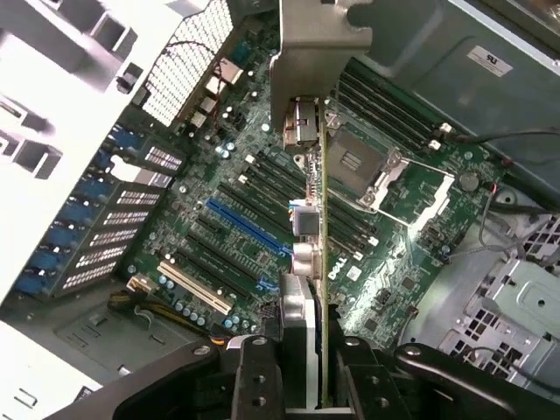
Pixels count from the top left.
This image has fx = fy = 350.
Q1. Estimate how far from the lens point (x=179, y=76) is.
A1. ~28.5 centimeters

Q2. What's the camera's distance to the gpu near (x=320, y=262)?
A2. ~13.1 centimeters

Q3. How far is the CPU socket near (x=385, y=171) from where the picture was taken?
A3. ~35.8 centimeters

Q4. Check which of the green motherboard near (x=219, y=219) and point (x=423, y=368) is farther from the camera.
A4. the green motherboard near (x=219, y=219)

